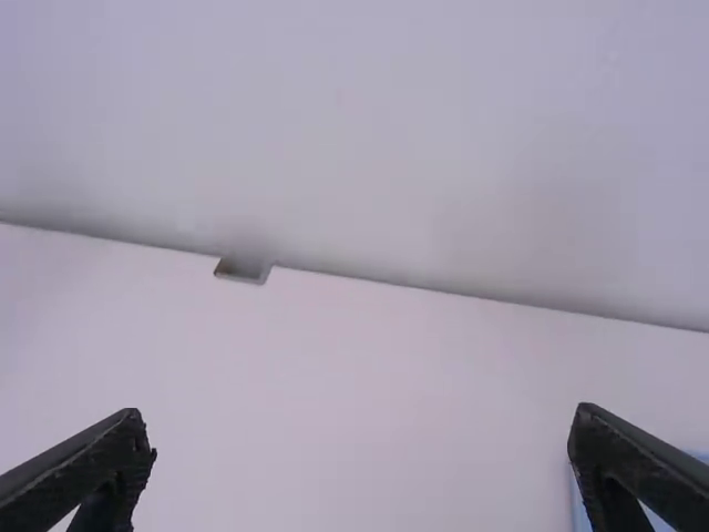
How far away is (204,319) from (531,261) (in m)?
0.357

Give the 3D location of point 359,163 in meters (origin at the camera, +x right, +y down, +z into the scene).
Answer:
(0.004, -0.104, 0.422)

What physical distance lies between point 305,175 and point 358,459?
0.276 meters

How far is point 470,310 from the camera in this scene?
0.479m

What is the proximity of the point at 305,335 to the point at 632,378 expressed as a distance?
329 millimetres

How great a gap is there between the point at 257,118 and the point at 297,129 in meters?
0.039

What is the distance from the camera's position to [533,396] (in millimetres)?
411

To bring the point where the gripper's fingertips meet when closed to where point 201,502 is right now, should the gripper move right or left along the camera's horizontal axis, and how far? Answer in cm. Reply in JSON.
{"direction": "left", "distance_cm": 12.7}

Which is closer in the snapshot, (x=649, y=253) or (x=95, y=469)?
(x=95, y=469)

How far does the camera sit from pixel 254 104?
0.399 metres

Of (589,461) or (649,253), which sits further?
(649,253)

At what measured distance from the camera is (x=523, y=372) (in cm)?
42.8

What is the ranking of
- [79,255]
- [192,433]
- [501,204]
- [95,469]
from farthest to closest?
[79,255] → [501,204] → [192,433] → [95,469]

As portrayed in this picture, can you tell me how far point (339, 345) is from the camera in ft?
1.476

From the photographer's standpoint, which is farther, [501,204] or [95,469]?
[501,204]

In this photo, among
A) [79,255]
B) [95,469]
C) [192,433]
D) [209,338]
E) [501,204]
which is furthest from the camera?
[79,255]

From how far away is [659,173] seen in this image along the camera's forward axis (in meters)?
0.364

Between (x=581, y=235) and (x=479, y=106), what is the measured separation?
17.2cm

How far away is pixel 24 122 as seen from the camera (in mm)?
474

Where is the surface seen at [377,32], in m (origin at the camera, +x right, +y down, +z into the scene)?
(0.016, -0.183, 0.331)

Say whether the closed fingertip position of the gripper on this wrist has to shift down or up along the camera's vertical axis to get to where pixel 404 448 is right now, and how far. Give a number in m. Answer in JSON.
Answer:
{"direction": "down", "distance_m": 0.121}

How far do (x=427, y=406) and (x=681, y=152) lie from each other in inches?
11.91

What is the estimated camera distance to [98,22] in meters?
0.374

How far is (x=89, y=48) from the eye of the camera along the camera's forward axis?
1.290 feet

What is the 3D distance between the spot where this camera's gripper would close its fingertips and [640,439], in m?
0.053

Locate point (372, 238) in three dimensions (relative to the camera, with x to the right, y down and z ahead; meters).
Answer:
(0.019, -0.036, 0.488)

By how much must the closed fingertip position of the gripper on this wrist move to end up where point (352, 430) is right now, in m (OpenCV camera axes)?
(-0.003, 0.109, 0.296)
